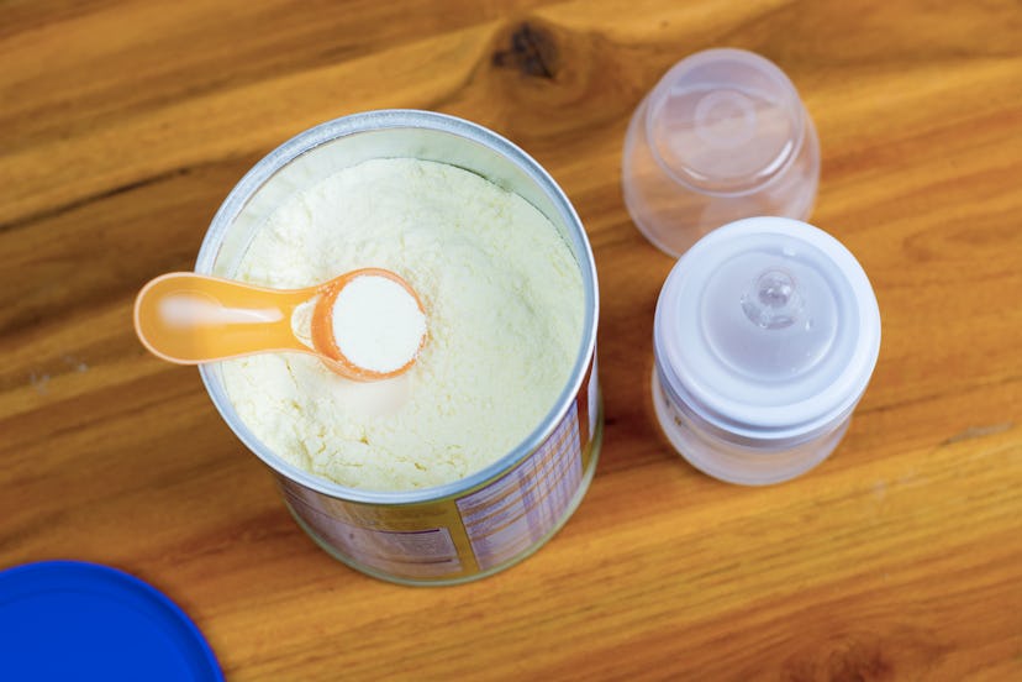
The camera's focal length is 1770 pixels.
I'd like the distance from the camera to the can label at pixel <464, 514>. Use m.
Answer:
It's about 0.452 metres away.
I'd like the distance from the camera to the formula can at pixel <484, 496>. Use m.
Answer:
It's about 0.444 metres away.
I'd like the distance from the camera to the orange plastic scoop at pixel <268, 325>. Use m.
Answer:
It's about 0.462 metres away.
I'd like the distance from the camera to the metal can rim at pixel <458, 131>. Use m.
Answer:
It's about 0.462 metres away.
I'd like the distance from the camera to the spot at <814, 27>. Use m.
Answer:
It's about 0.556 metres away.
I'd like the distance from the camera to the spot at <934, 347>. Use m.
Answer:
It's about 0.536 metres away.
